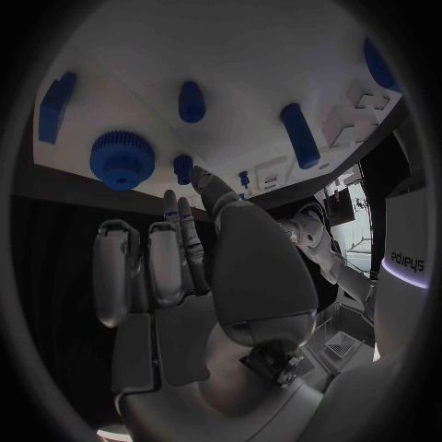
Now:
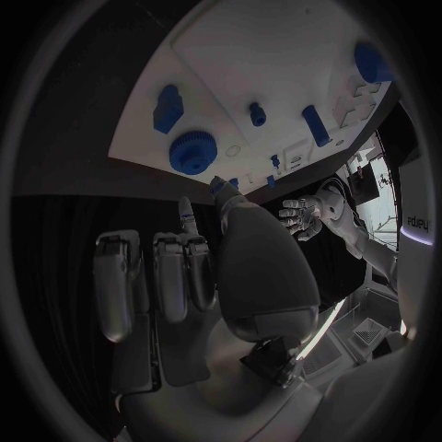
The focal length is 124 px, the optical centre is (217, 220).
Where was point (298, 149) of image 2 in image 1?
[274, 168]
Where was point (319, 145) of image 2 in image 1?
[301, 166]
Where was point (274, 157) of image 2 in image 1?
[243, 174]
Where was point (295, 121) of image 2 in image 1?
[270, 125]
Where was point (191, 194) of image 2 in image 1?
[146, 206]
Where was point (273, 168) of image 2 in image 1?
[240, 187]
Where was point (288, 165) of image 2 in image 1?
[261, 185]
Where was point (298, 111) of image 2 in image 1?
[275, 112]
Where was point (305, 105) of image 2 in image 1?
[285, 103]
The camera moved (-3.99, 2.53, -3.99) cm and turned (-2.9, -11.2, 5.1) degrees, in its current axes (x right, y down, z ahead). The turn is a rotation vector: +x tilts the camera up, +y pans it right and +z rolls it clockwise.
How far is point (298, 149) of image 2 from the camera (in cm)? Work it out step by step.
Match in image 1: (274, 168)
Lens distortion: too large to triangulate
Depth by eye ≈ 19.4 cm
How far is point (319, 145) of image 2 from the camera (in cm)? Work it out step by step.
Match in image 1: (301, 166)
Lens distortion: too large to triangulate
Depth by eye ≈ 9.7 cm
